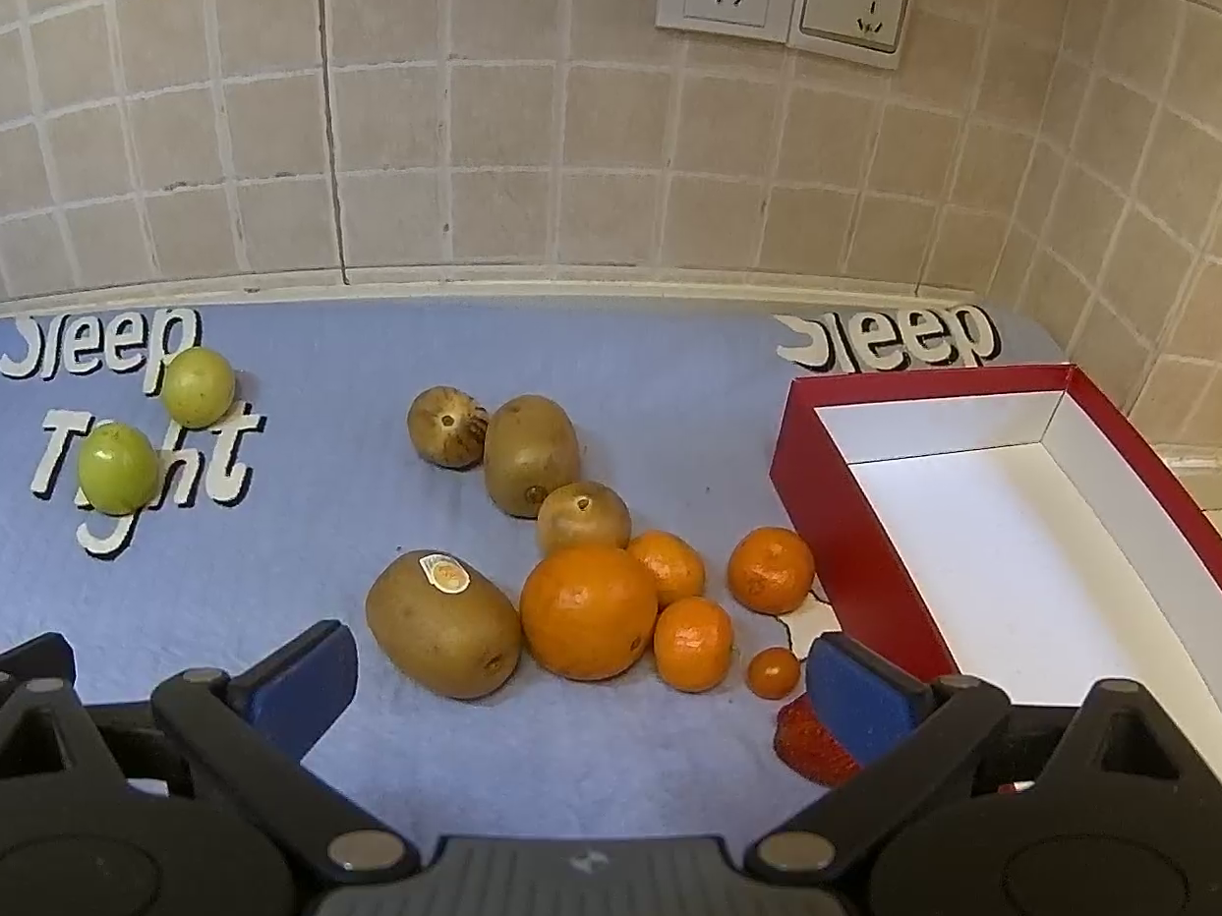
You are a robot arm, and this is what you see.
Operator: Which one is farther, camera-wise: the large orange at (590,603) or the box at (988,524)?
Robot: the box
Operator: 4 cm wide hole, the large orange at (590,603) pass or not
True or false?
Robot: false
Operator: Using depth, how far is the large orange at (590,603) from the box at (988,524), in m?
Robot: 0.255 m
